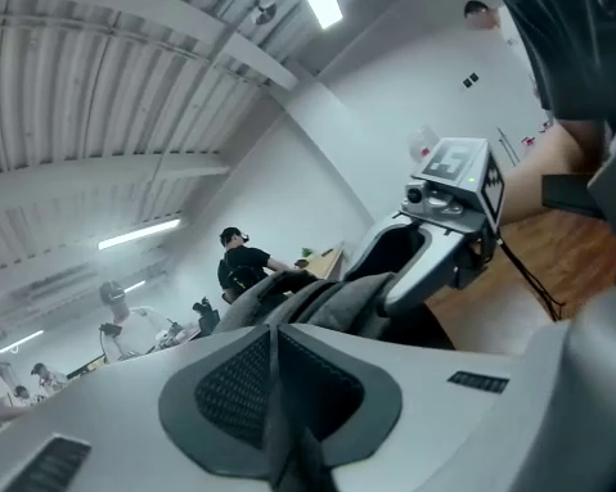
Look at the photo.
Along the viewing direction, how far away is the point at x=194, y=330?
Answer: Approximately 3.21 m.
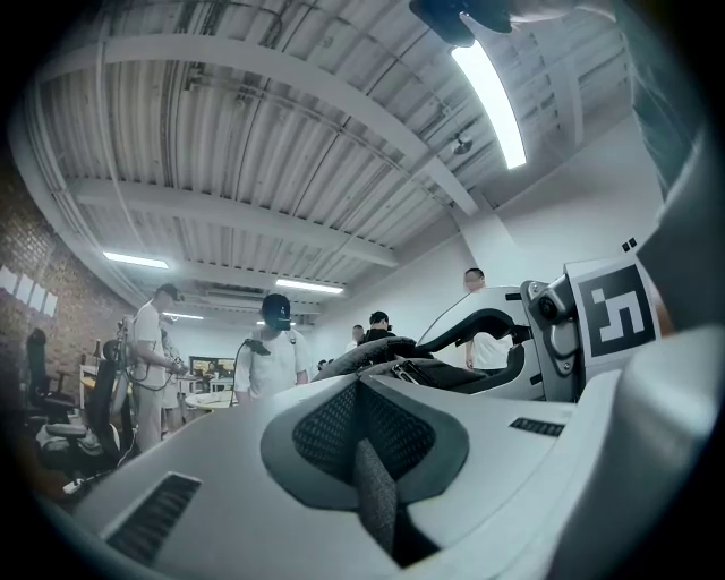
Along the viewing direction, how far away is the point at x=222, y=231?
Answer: Approximately 2.10 m.
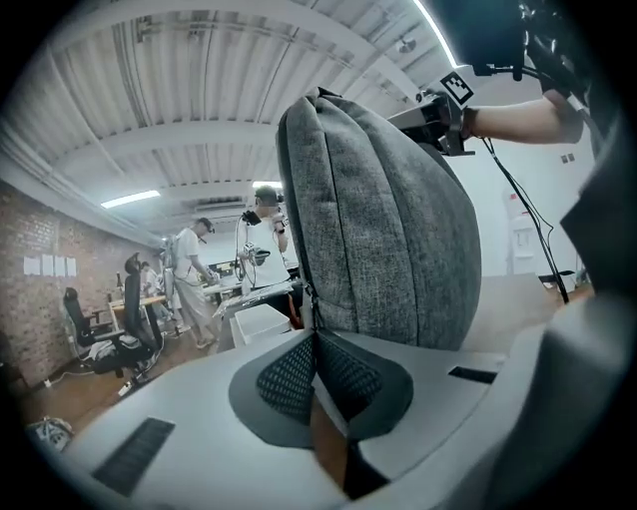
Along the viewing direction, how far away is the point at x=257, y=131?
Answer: Approximately 1.73 m.
